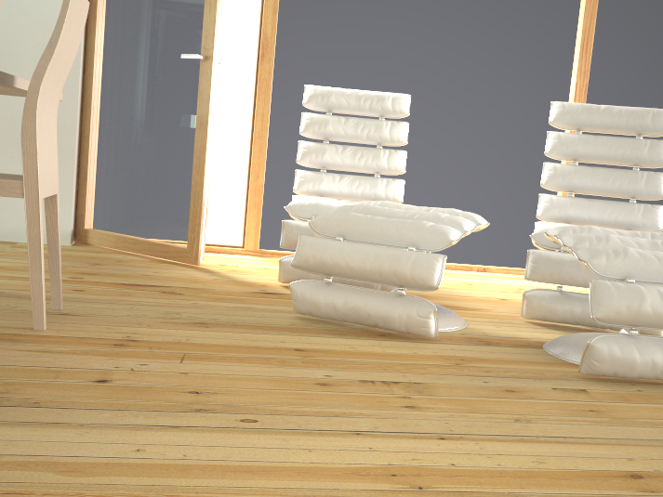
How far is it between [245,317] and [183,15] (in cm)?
181

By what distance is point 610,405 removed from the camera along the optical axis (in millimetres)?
2180

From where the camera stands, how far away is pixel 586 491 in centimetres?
155

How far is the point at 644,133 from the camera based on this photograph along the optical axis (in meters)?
3.86

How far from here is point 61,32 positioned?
237 centimetres

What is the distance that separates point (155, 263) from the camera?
13.4 feet

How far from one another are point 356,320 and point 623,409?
3.30ft

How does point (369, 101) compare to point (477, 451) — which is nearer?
point (477, 451)

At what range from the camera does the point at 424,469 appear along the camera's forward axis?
5.23ft

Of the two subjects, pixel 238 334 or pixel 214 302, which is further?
pixel 214 302

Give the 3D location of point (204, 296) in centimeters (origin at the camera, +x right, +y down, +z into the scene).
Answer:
(-50, 19, 327)

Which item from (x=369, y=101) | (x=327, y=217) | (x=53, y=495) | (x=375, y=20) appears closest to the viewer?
(x=53, y=495)

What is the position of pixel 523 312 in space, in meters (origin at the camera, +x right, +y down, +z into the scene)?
(0.78, 0.26, 3.35)

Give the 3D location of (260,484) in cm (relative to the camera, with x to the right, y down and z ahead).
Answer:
(-12, 42, 145)

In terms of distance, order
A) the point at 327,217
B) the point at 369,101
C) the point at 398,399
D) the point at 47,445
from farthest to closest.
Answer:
the point at 369,101
the point at 327,217
the point at 398,399
the point at 47,445

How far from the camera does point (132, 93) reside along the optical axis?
4261mm

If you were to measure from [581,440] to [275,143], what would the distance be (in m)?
3.14

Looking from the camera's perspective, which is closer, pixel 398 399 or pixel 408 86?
pixel 398 399

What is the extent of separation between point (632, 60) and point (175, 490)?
4.42 meters

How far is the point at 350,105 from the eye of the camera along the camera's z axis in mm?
4332

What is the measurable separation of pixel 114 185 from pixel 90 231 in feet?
1.01

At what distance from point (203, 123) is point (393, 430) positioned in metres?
2.48

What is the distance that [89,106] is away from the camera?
444cm
